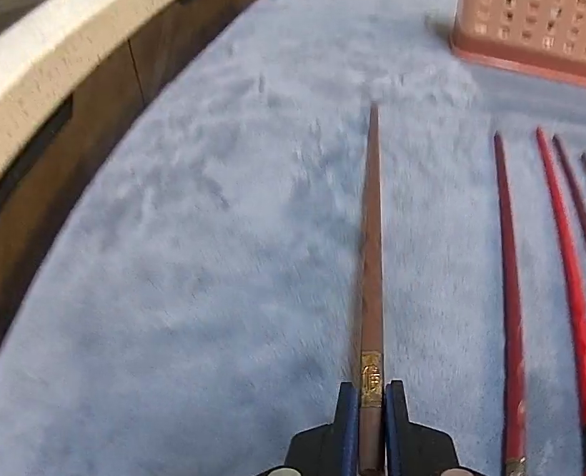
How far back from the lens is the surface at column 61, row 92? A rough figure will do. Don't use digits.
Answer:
twenty-seven centimetres
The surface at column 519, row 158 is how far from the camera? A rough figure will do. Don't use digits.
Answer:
twenty-four centimetres
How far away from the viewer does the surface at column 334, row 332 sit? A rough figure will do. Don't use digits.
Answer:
eighteen centimetres
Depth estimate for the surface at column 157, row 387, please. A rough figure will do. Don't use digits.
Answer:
seventeen centimetres
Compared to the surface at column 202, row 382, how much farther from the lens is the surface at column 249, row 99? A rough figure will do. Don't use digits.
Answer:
thirteen centimetres
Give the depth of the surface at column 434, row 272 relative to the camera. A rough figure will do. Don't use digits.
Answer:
nineteen centimetres
